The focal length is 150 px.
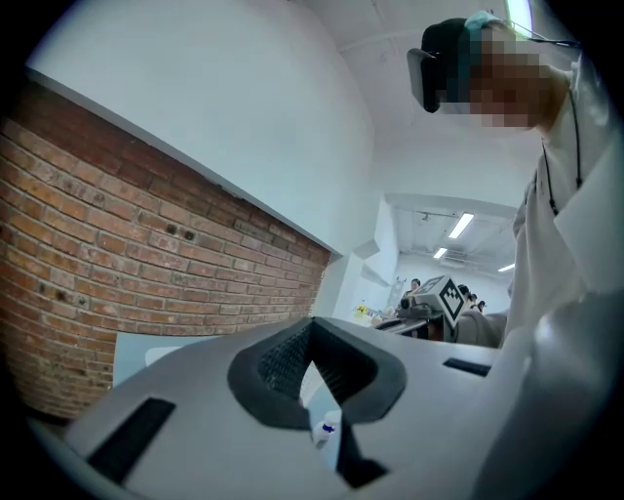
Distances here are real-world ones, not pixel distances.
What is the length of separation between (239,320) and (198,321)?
0.218 metres

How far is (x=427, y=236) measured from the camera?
3.745 m

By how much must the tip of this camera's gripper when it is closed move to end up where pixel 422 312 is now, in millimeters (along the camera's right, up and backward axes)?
(169, -52, -81)

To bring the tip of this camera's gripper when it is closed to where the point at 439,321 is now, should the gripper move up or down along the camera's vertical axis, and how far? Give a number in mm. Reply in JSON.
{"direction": "down", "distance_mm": 57}

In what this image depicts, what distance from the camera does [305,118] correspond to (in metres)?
0.644

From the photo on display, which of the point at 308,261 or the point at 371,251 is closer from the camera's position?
the point at 308,261

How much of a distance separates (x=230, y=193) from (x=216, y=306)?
0.514m

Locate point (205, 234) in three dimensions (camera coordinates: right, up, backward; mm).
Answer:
(-428, 50, -519)

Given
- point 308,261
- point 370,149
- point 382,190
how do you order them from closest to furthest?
point 308,261 < point 382,190 < point 370,149

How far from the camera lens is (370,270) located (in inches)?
87.00

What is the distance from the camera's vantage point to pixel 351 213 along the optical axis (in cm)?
123.4

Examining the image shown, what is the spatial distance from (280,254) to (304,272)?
29.9 centimetres

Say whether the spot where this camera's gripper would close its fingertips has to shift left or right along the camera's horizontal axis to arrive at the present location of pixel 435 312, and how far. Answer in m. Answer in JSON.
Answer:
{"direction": "right", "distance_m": 0.183}

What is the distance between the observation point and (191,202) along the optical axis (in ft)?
1.488

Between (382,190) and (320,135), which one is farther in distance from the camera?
(382,190)

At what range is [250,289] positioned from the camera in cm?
72.8

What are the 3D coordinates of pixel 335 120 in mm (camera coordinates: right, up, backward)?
(176, 910, -860)

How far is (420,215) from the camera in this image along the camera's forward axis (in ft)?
9.486

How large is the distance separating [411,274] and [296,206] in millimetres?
6337

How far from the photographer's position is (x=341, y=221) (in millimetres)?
1118

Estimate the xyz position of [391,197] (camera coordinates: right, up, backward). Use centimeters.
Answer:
(81.8, 50.6, -136.0)

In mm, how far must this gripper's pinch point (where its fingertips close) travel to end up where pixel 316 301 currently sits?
1242

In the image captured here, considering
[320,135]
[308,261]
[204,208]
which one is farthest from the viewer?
[308,261]

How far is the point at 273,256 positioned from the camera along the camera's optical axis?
0.824 meters

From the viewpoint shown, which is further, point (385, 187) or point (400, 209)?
point (400, 209)

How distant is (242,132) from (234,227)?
389 millimetres

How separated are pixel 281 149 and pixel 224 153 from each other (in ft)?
0.867
